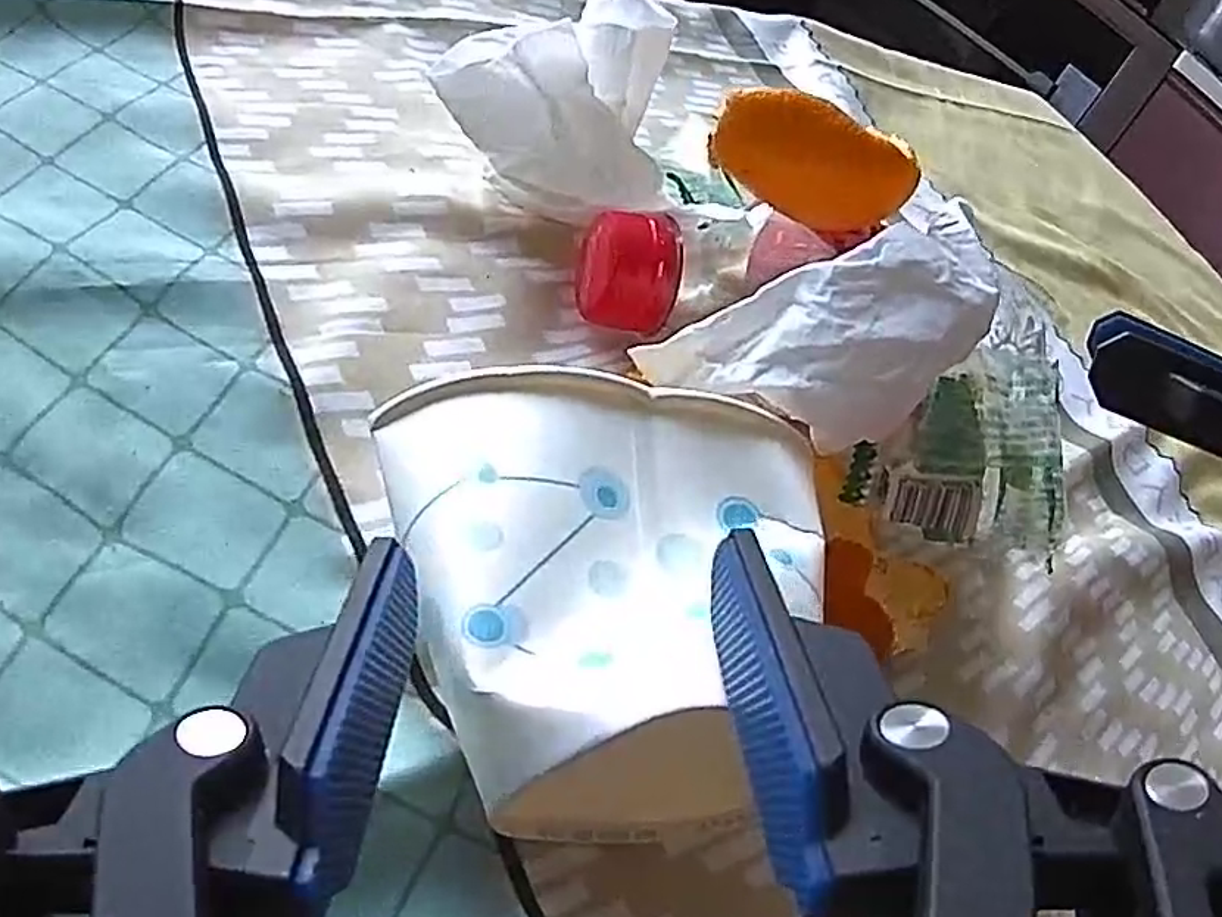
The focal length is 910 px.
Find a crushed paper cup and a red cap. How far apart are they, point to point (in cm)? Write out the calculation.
Crushed paper cup: pixel (607, 542), depth: about 15.0 cm
Red cap: pixel (629, 265), depth: about 22.3 cm
Gap across the image: about 5.2 cm
Depth gap = 22.3 - 15.0 = 7.3 cm
Total distance = sqrt(gap across the image^2 + depth gap^2) = sqrt(5.2^2 + 7.3^2) = 9.0 cm
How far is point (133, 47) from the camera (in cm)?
25.1
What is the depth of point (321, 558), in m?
0.17
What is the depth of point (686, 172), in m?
0.32
